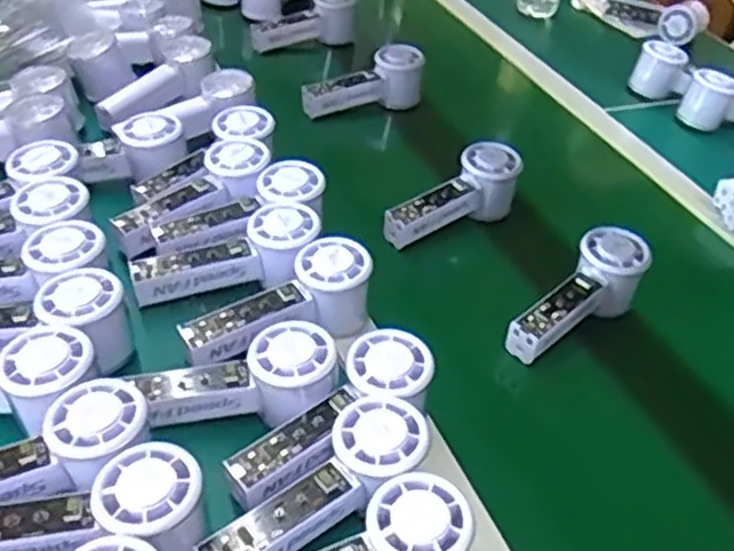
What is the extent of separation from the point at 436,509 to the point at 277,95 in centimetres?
75.6

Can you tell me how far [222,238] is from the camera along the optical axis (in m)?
0.62

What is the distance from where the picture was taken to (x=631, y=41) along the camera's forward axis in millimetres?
1220

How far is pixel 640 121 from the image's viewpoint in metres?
1.01

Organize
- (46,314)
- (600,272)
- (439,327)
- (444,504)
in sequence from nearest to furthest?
(444,504) < (46,314) < (600,272) < (439,327)

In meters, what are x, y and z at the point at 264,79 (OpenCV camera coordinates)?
(-0.139, -0.267, 1.036)

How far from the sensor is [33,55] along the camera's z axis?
0.81 meters

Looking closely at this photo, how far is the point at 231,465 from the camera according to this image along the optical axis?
45.7cm

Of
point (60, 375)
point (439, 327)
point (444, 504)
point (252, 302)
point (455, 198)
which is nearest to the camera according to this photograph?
point (444, 504)

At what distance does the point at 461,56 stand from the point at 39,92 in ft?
2.64

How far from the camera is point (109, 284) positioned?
52.1cm

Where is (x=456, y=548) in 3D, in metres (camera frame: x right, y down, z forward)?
(0.048, 0.145, 0.404)

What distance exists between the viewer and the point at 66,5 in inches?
35.29

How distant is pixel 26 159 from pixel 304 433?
1.134 ft

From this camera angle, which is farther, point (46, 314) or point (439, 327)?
point (439, 327)

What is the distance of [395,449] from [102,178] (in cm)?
40.8

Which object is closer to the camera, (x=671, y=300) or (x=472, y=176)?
(x=472, y=176)

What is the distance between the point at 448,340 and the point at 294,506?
401 millimetres

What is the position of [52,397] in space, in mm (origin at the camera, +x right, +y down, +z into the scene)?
(-188, 73, 455)

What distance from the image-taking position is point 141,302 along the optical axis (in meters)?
0.59

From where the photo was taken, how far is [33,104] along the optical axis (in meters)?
0.71

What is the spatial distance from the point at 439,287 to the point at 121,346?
36.3 centimetres

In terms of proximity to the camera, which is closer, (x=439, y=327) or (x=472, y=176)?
(x=472, y=176)
